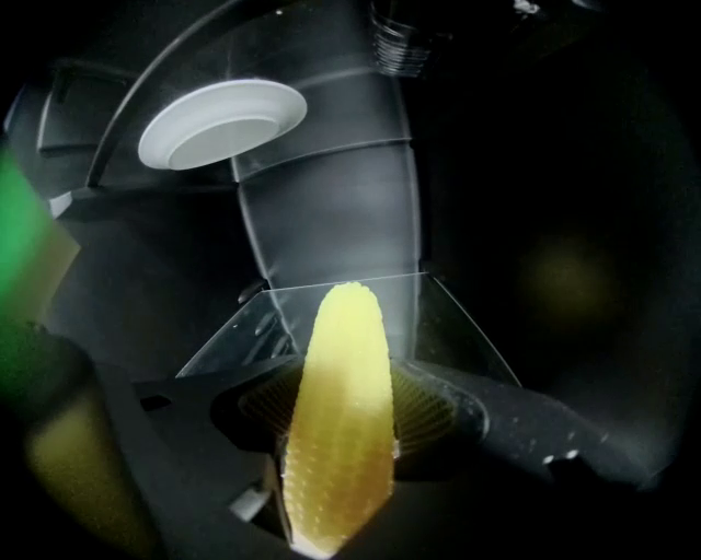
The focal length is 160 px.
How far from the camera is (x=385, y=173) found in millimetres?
216

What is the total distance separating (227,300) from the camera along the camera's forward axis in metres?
0.215

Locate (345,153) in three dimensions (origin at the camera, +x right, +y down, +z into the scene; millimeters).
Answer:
(-8, -182, 209)

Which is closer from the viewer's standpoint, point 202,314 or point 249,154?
point 202,314

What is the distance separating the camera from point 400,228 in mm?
247

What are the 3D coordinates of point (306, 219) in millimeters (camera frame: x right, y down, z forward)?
(-73, -95, 255)

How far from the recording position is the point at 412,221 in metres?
0.241

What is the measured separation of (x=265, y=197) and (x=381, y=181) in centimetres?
19.0

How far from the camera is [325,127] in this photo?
19.1 centimetres

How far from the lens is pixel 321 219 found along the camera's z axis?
25.3 centimetres

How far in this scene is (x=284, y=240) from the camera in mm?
271

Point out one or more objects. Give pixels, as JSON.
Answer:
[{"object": "corn", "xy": [341, 416]}, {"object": "glass shelf", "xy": [438, 305]}, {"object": "white plate", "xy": [226, 120]}]

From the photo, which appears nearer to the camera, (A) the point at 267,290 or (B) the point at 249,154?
(B) the point at 249,154

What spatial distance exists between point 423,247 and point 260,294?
29.8 cm

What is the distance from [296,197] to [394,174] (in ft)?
0.509

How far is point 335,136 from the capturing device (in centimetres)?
19.7

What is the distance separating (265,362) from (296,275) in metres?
0.237
